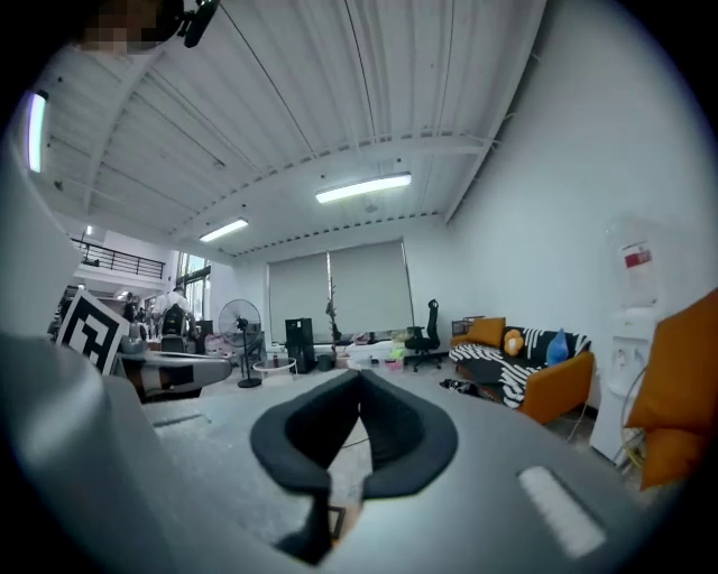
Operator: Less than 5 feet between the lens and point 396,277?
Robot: no
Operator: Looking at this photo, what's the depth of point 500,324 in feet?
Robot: 6.2
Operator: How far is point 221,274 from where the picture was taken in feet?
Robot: 16.0
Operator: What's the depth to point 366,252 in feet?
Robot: 12.9
